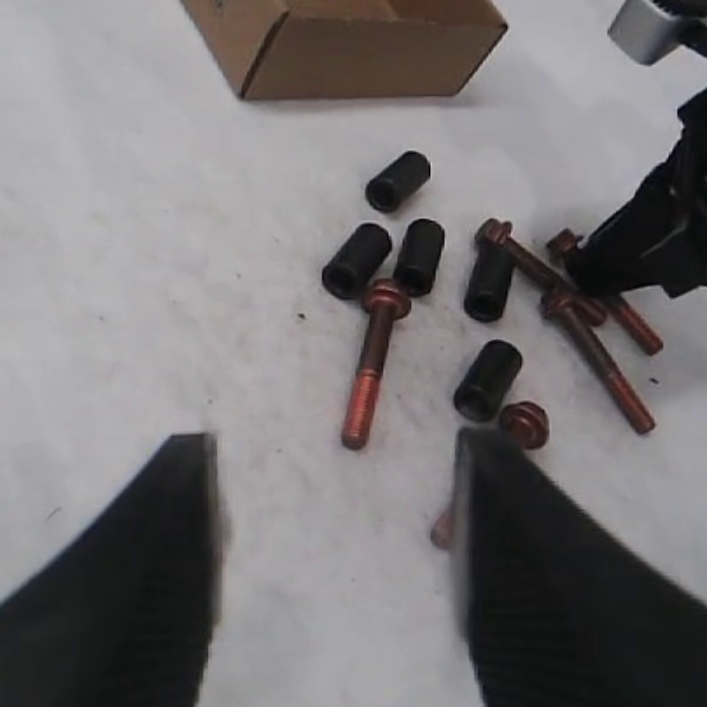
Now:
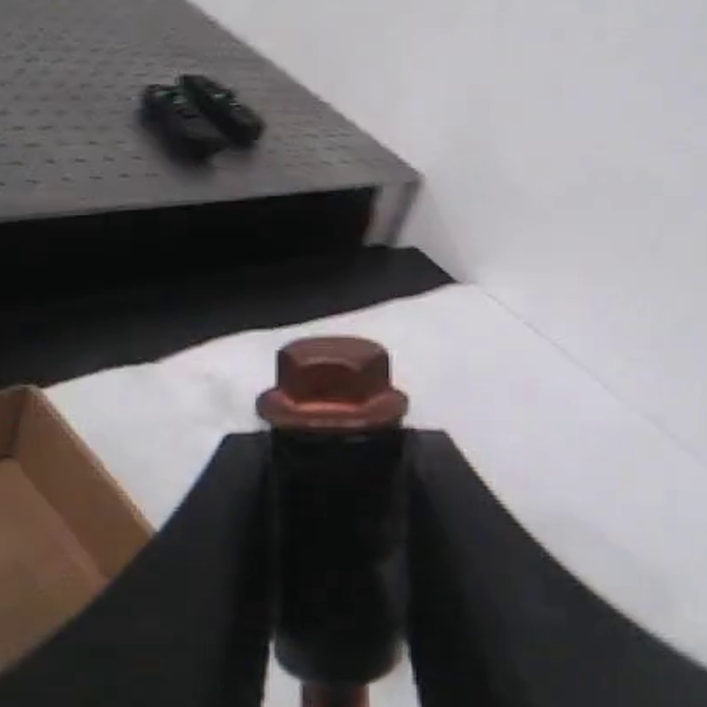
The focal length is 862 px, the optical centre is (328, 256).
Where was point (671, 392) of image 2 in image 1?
out of view
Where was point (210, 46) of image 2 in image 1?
out of view
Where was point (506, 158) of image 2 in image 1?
out of view
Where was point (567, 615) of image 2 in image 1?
on the gripper
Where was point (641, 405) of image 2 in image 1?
out of view
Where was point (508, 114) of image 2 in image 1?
out of view
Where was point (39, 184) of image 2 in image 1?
out of view
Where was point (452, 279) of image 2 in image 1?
out of view
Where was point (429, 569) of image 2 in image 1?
on the gripper
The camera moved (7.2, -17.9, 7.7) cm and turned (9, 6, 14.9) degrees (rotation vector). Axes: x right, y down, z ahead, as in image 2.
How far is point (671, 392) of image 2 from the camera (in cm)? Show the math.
In image 1: out of view, so can't triangulate
Depth ≈ 59.3 cm
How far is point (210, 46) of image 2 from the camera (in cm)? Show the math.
In image 1: out of view, so can't triangulate
Depth ≈ 77.7 cm
